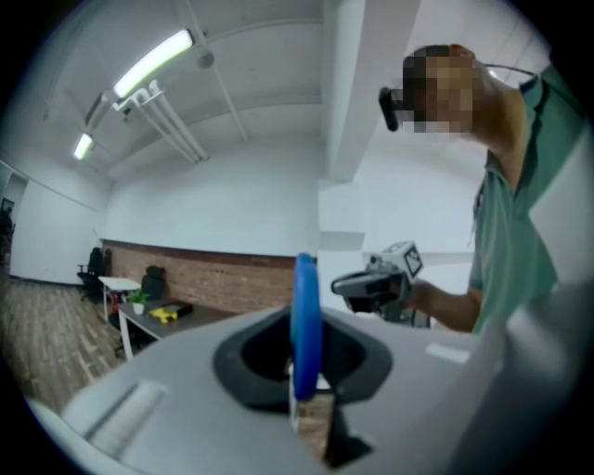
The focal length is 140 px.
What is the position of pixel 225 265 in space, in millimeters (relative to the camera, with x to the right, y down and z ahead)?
(-814, 304, 1444)

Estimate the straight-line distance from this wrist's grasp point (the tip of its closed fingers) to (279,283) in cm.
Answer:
134.9

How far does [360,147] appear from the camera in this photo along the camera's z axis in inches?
33.28

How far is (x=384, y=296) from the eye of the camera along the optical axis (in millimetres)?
235

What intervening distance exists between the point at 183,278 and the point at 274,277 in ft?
3.92

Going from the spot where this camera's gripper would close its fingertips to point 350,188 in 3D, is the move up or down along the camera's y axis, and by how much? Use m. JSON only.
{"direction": "up", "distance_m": 0.510}

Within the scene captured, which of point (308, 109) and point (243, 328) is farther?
point (308, 109)

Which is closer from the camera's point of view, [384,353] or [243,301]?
[384,353]

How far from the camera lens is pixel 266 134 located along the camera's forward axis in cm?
164.9

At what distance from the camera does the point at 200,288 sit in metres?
1.40

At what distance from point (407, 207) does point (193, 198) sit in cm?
259.5

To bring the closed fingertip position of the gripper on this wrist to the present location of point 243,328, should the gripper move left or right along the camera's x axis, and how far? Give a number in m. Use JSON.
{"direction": "left", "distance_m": 0.039}

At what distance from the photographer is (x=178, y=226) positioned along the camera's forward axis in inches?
56.77

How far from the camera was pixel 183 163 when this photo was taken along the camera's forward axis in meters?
1.69

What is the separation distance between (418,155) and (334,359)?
2.59 metres

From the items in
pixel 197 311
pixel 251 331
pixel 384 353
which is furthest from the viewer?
pixel 197 311

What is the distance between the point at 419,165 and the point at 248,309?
2.82 metres

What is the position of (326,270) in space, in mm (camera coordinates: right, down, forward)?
(242, 276, 1181)

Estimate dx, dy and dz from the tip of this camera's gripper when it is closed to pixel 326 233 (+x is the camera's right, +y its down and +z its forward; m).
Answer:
(0.220, -0.096, 1.017)

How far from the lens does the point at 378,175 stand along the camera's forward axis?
4.719 ft

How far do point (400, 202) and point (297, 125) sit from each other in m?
1.56

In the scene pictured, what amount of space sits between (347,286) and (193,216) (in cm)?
186.2

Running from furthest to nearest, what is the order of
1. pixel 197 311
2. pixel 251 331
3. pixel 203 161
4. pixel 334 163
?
pixel 203 161 > pixel 197 311 > pixel 334 163 > pixel 251 331

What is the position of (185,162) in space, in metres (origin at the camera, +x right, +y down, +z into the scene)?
(-1.777, -1.196, 1.690)

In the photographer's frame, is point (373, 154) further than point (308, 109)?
Yes

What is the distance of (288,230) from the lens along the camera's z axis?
1.36m

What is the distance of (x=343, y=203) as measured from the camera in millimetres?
1163
